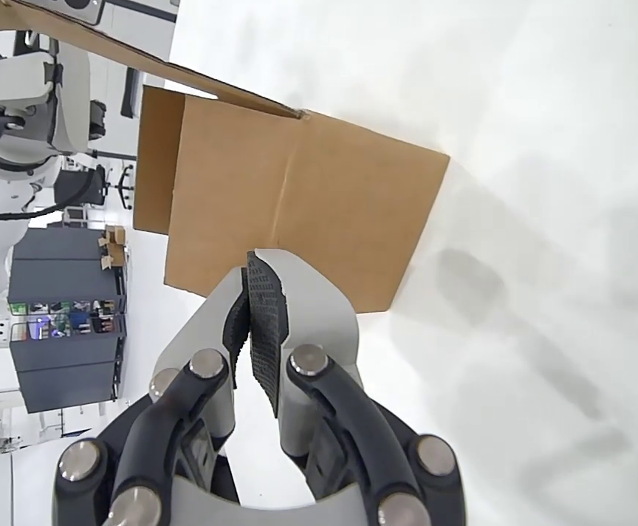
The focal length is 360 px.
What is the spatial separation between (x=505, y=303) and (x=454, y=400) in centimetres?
4.9

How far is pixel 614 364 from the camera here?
0.113 metres

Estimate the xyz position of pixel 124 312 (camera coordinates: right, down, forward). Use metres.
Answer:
(-2.332, 0.585, 4.001)

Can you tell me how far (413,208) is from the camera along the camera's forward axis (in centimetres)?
15.9

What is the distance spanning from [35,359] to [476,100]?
4.853 m

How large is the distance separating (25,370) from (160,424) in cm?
493.8

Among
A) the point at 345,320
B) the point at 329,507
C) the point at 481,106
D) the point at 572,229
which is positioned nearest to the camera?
the point at 329,507

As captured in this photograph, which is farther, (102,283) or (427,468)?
(102,283)

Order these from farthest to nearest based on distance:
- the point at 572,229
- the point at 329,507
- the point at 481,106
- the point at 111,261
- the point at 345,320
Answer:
the point at 111,261 → the point at 481,106 → the point at 572,229 → the point at 345,320 → the point at 329,507

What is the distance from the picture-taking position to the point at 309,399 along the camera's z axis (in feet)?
0.260

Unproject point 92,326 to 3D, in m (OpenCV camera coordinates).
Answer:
(-2.632, 0.731, 3.828)

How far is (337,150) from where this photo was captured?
0.403 ft

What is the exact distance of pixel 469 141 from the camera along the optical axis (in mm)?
154

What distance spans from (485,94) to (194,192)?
122 millimetres

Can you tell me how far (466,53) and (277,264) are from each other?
127 mm

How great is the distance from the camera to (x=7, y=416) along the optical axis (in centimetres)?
413.0

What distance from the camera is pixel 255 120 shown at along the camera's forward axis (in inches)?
4.25

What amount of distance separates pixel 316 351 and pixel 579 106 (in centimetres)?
11.9

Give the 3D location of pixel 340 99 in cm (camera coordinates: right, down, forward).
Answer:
(1.2, -10.1, 22.3)

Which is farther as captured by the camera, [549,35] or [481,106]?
[481,106]

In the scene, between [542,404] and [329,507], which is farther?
[542,404]

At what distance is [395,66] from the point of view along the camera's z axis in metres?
0.187

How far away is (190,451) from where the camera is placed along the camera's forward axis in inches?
2.89
